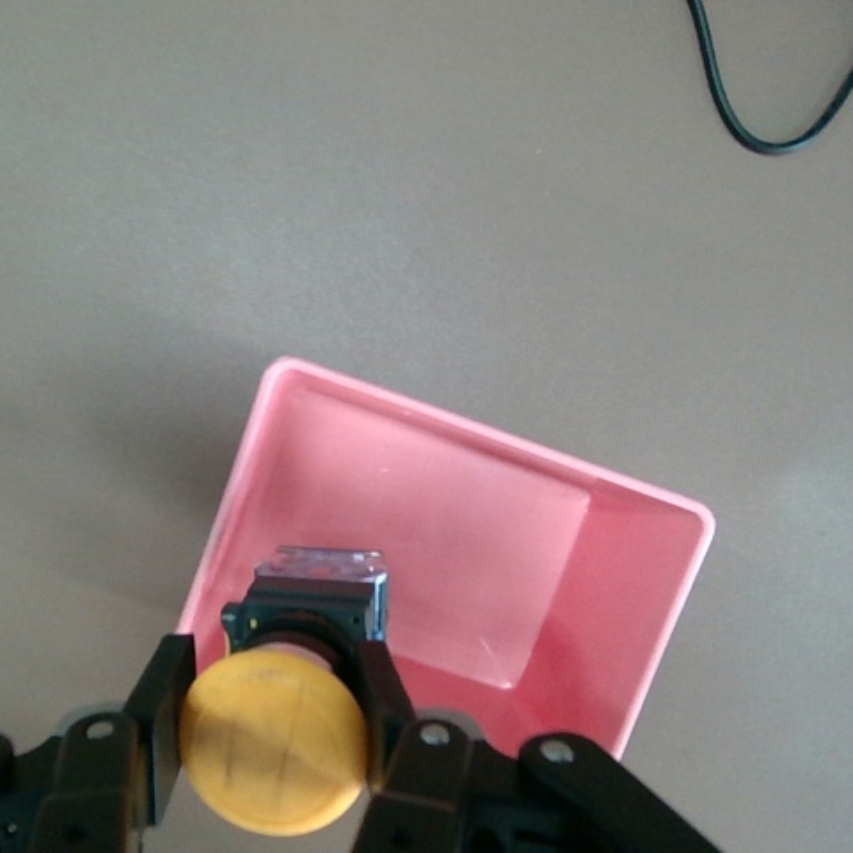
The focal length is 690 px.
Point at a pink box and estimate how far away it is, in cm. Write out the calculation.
Location: (644, 585)
Endpoints: (220, 505), (661, 655)
Apparent size = √((661 − 220)² + (655 − 505)²) = 466 px
Actual size ≈ 14.4 cm
Depth = focal length × actual size ÷ apparent size = 690 × 14.4 ÷ 466 = 21.3 cm
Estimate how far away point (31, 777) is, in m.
0.111
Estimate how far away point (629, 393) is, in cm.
27.4
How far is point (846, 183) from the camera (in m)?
0.267
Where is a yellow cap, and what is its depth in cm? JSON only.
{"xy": [274, 743], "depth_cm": 13.2}
